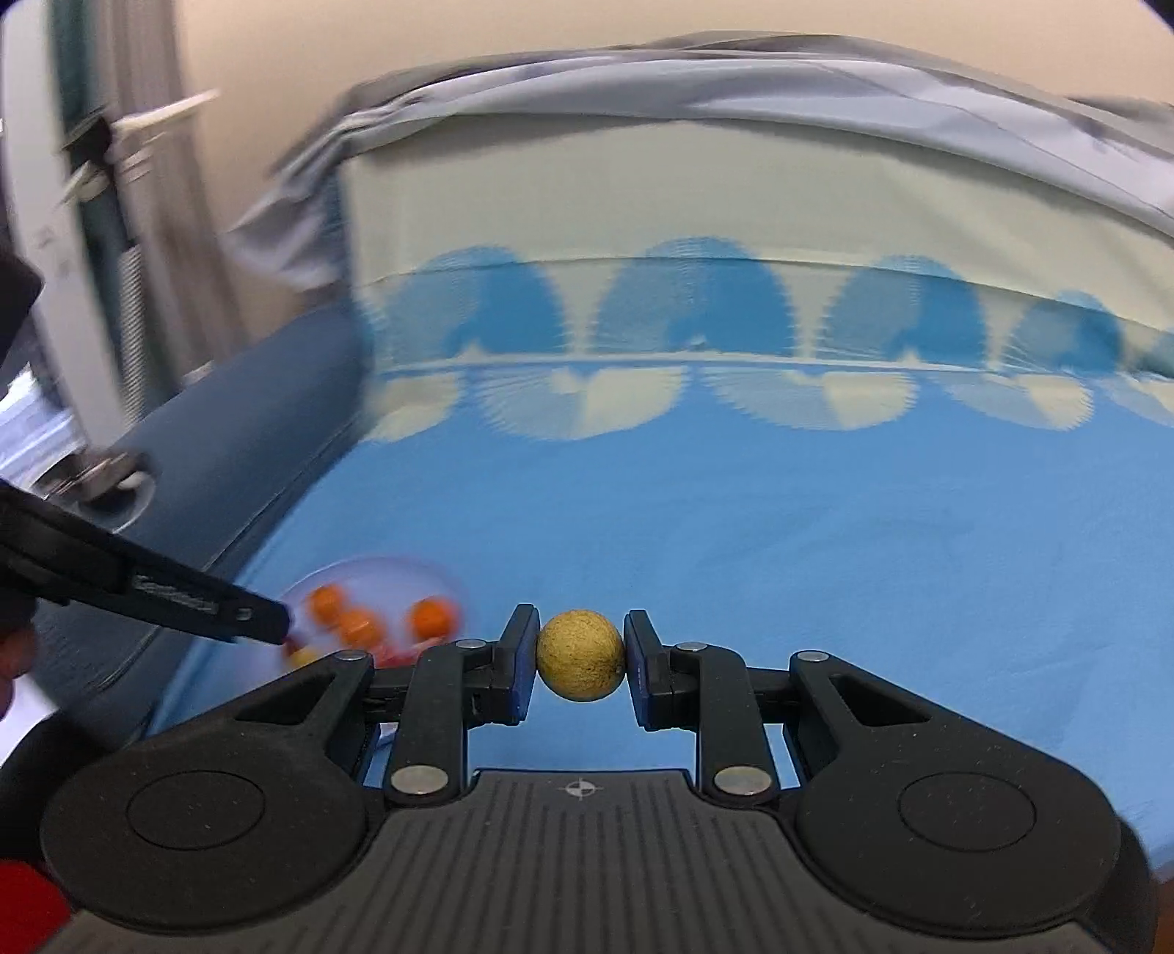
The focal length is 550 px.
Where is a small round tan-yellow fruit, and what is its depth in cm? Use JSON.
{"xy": [580, 656], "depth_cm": 12.3}
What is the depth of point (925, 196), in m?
0.545
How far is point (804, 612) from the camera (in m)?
0.369
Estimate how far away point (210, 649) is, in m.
0.388
